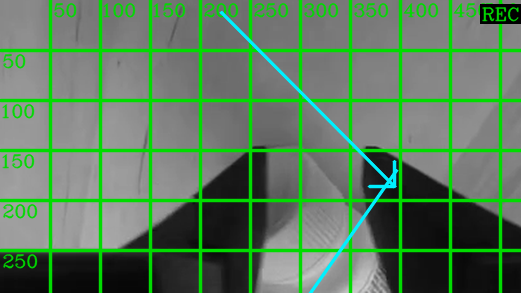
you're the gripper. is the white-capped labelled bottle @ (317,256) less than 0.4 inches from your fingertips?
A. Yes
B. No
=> B
